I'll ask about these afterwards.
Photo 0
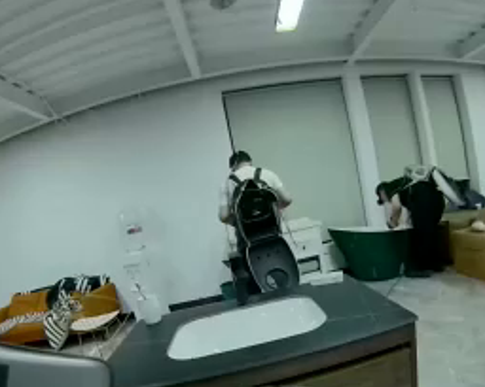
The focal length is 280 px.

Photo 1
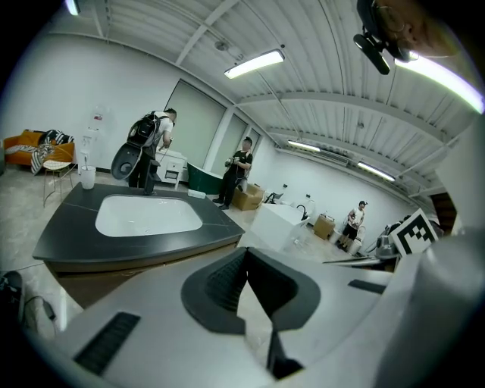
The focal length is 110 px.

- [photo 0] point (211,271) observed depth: 3.4 meters
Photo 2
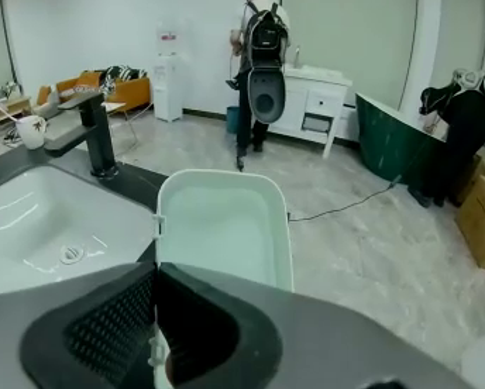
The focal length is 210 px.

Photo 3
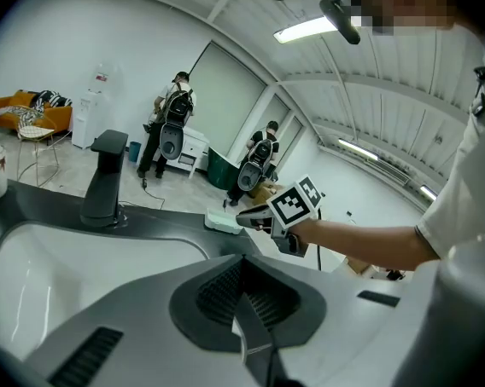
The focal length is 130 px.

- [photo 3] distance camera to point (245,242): 0.4 meters
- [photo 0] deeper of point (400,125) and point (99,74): point (400,125)
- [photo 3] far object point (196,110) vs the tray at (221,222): point (196,110)
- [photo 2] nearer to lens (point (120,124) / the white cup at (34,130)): the white cup at (34,130)
